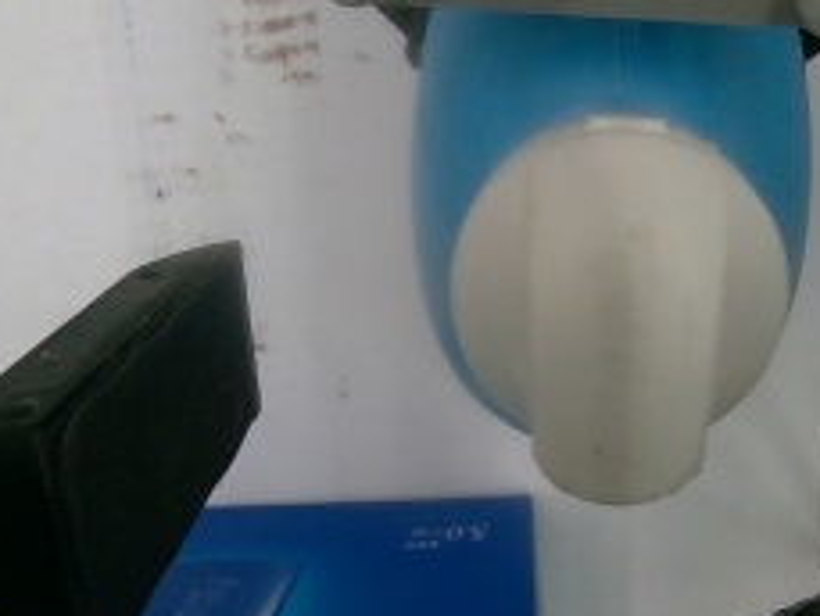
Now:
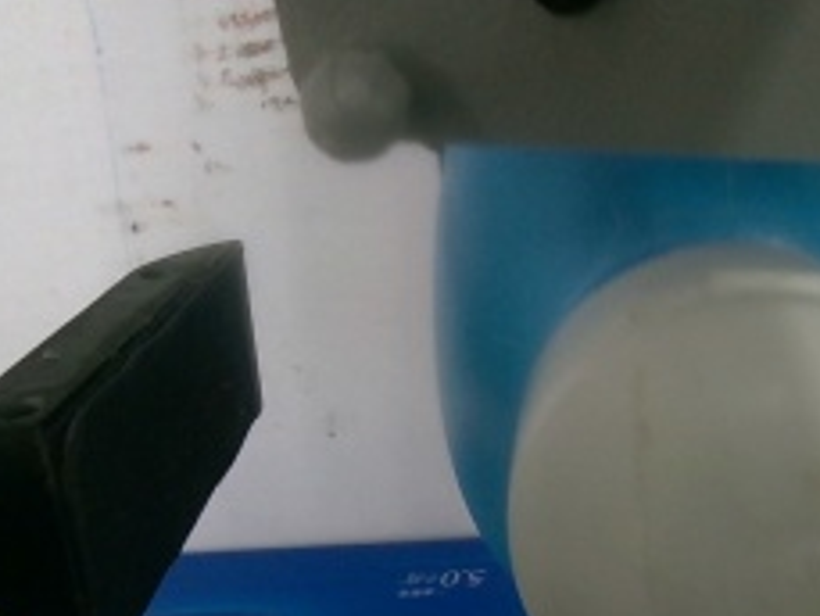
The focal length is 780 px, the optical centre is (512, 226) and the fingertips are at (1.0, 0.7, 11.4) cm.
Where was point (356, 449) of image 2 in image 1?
[366, 409]
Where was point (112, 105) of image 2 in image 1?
[141, 77]
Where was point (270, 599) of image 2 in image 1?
[284, 549]
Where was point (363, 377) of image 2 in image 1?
[372, 342]
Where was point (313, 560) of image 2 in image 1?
[324, 515]
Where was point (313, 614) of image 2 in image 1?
[325, 562]
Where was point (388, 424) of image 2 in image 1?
[396, 387]
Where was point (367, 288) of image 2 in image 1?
[375, 256]
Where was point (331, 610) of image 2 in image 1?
[342, 559]
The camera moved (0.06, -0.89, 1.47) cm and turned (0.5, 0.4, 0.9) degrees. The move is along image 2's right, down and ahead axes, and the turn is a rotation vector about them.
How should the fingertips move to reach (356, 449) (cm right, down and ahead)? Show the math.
Match in image 1: (366, 409)
Lens distortion: small
Corrected for the turn = (366, 409) rotated by (-0.5, -0.4, -0.9) degrees = (363, 419)
Parallax in y = 419 - 449 = -30 px
Pixels from centre = 419 - 226 = 193 px
Depth = (focal length * move down - pixels from centre * move ahead) / parallax = (780 * (-0.89) - 193 * 1.47) / (-30) = (-694.2 - 283.71) / (-30) = -977.91 / (-30) = 32.6 cm
Right of the camera = (x - centre x) * depth / focal length = (356 - 512) * 32.6 / 780 = -6.5 cm
Down from the camera = (y - centre y) * depth / focal length = (449 - 226) * 32.6 / 780 = 9.3 cm
Offset = (right, down, depth) - fingertips = (-6.5, 9.3, 32.6) - (1.0, 0.7, 11.4) = (-7.5, 8.6, 21.2) cm
Would closing now pinch that exact spot? no
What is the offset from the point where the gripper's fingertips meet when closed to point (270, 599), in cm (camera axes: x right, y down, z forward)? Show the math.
Match in image 1: (284, 549)
Lens distortion: small
Corrected for the turn = (284, 549) rotated by (-0.5, -0.4, -0.9) degrees = (282, 561)
Parallax in y = 561 - 599 = -38 px
Pixels from centre = 561 - 226 = 335 px
Depth = (focal length * move down - pixels from centre * move ahead) / parallax = (780 * (-0.89) - 335 * 1.47) / (-38) = (-694.2 - 492.45) / (-38) = -1186.65 / (-38) = 31.2 cm
Right of the camera: about -9.8 cm
Down from the camera: about 15.1 cm
Offset = (right, down, depth) - fingertips = (-9.8, 15.1, 31.2) - (1.0, 0.7, 11.4) = (-10.8, 14.4, 19.8) cm
Would closing now pinch that exact spot? no
